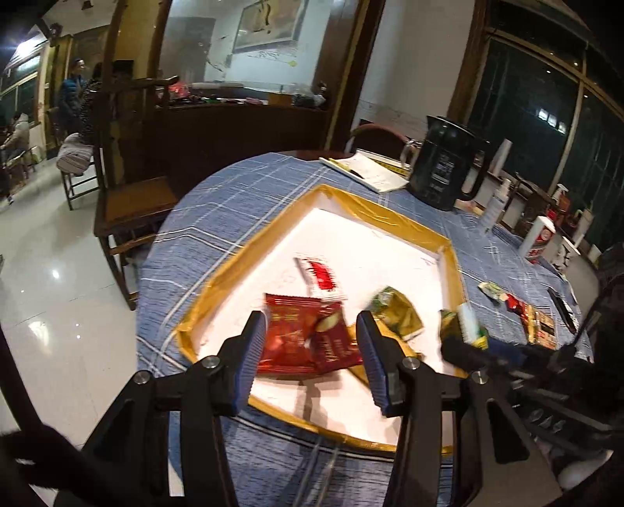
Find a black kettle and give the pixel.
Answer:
(445, 163)

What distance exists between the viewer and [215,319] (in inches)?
7.36

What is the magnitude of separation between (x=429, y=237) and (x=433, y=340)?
177 mm

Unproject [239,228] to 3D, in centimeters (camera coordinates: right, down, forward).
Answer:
(-9.0, -3.7, 30.0)

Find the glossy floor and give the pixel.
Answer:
[46,272]

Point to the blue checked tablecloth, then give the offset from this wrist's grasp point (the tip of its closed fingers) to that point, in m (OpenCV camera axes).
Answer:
(234,195), offset (-0.120, -0.134, 0.233)

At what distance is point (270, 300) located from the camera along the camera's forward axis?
19.7cm

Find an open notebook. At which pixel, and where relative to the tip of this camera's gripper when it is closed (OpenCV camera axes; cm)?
(371, 172), offset (16.7, -26.5, 47.7)

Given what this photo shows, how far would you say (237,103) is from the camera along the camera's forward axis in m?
1.069

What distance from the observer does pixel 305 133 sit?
1506 millimetres

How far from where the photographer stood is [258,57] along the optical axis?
1059 mm

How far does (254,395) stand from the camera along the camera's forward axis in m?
0.148

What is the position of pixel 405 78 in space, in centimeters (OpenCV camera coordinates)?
(75.2, -139.7, 138.5)

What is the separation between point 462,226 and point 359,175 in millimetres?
296

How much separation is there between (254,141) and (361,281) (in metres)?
1.297

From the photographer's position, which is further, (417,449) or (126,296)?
(126,296)

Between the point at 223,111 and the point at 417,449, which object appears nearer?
the point at 417,449

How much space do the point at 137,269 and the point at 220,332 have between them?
1.202 m

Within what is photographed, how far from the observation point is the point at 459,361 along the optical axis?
118mm

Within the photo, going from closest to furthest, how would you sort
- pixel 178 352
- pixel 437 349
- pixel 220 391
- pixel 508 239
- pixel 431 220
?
pixel 220 391
pixel 178 352
pixel 437 349
pixel 431 220
pixel 508 239

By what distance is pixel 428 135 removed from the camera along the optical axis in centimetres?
51.1

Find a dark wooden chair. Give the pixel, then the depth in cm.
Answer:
(129, 195), 80.3 cm
